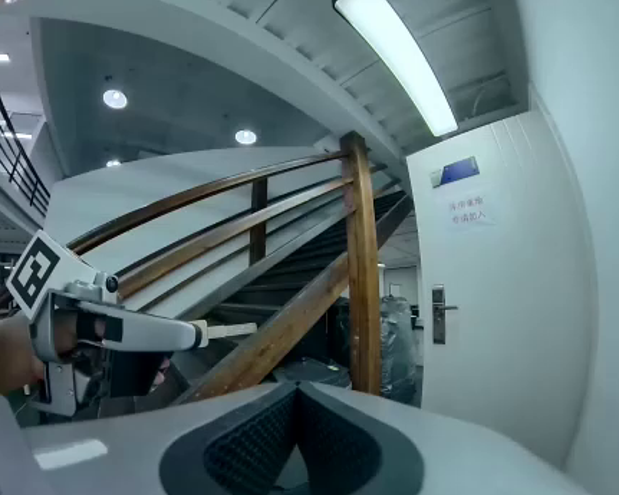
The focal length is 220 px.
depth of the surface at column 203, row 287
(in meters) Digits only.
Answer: 2.11
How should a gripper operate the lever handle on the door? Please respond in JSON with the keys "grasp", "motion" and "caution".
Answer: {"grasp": "Hold the lever near its free end", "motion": "Press the lever downwards, then move the door gently", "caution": "Stop if the lever resists, as the door may be locked"}
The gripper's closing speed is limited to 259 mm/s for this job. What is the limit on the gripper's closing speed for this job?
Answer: The gripper's closing speed is limited to 259 mm/s.
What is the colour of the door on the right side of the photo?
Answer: White or off-white.
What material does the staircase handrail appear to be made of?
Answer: The staircase handrail appears to be made of wood.
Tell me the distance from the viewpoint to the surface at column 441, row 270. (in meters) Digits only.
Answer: 1.17
